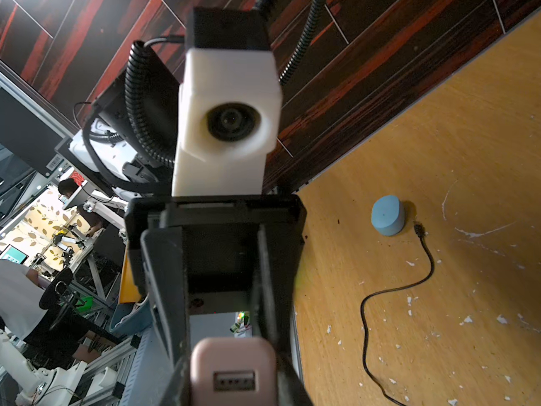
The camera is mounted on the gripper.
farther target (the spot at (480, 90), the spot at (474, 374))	spot at (480, 90)
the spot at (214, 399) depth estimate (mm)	73
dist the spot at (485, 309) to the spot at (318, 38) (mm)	517
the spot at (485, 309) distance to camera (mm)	312
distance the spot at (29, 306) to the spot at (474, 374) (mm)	2390
